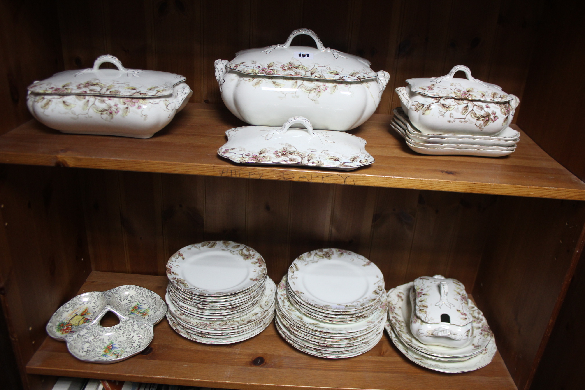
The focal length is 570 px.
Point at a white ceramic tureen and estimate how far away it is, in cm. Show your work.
Pixel: (300, 84)
Edge pixels: (217, 80), (382, 90)
Size in pixels = sqrt((382 - 217)^2 + (90 - 80)^2) = 165 px
Actual size: about 32.2 cm
Depth = focal length * actual size / size in pixels = 570 * 32.2 / 165 = 111.2 cm
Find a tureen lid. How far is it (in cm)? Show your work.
Pixel: (109, 81)
Edge pixels: (28, 87), (185, 79)
Size in pixels = sqrt((185 - 28)^2 + (87 - 79)^2) = 157 px
Actual size: about 30.2 cm
Depth = focal length * actual size / size in pixels = 570 * 30.2 / 157 = 109.6 cm
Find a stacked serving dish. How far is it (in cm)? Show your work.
Pixel: (456, 116)
Edge pixels: (395, 109), (518, 133)
Size in pixels = sqrt((518 - 395)^2 + (133 - 109)^2) = 125 px
Actual size: about 24.2 cm
Depth = focal length * actual size / size in pixels = 570 * 24.2 / 125 = 110.4 cm
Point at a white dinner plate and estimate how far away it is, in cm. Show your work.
Pixel: (326, 326)
Edge pixels: (277, 307), (385, 320)
Size in pixels = sqrt((385 - 277)^2 + (320 - 307)^2) = 109 px
Actual size: about 24.3 cm
Depth = focal length * actual size / size in pixels = 570 * 24.3 / 109 = 127.1 cm
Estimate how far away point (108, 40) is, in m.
1.26
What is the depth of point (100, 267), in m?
1.55
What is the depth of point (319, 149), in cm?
106.6
